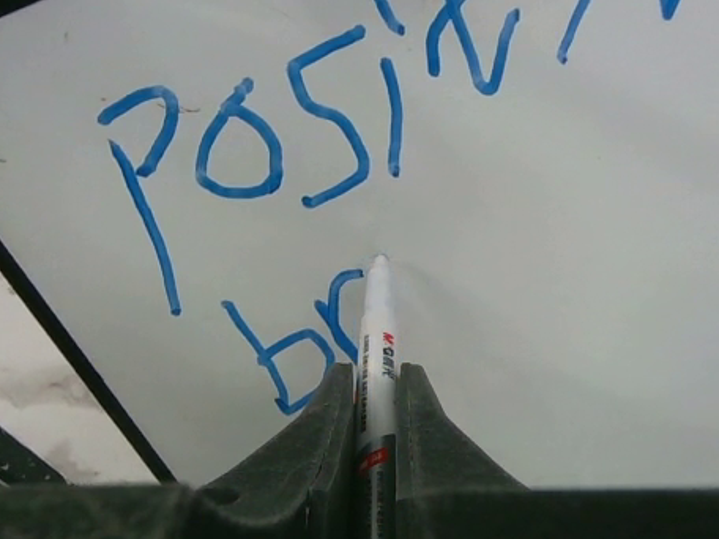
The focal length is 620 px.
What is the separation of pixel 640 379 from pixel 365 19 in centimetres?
16.8

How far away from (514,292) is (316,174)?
0.267ft

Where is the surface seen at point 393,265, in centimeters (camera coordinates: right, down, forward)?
(1.2, -0.1, 21.3)

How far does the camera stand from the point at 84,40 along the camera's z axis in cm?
18.2

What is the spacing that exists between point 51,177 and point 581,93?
166 millimetres

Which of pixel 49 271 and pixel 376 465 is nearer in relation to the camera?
pixel 376 465

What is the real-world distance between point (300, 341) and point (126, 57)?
0.10m

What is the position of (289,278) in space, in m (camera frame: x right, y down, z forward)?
(-0.023, 0.003, 0.213)

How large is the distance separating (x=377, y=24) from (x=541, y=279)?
0.334 ft

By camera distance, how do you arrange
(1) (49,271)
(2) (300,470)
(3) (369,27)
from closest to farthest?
(2) (300,470) < (3) (369,27) < (1) (49,271)

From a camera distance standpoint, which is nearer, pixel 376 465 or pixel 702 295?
pixel 376 465

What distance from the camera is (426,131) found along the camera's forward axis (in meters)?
0.20

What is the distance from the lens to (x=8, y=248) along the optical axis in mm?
203

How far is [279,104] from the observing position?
192 millimetres

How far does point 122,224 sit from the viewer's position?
203 millimetres

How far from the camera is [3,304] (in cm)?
42.7

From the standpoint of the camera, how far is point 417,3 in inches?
7.19

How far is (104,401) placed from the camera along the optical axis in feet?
0.74

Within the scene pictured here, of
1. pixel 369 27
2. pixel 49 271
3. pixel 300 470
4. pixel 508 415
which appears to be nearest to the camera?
pixel 300 470

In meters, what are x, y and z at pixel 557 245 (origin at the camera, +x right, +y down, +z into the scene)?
(0.069, -0.009, 0.213)

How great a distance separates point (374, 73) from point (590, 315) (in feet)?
0.38

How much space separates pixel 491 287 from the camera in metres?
0.22

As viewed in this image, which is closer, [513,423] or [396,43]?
[396,43]
